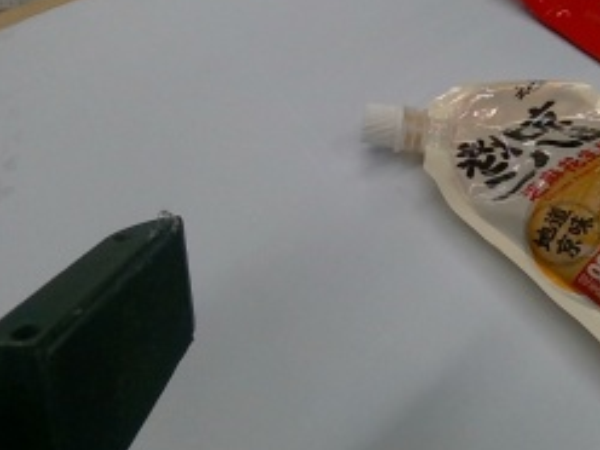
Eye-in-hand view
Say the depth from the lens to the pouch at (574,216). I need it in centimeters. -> The depth is 16.4 cm.
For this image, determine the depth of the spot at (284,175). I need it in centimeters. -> Approximately 23.1 cm.
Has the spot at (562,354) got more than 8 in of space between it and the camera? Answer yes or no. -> No.
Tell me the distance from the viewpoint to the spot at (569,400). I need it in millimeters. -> Approximately 144 mm.
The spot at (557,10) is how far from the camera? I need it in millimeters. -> The depth is 264 mm.
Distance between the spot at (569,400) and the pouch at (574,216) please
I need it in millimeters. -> They're about 59 mm apart.
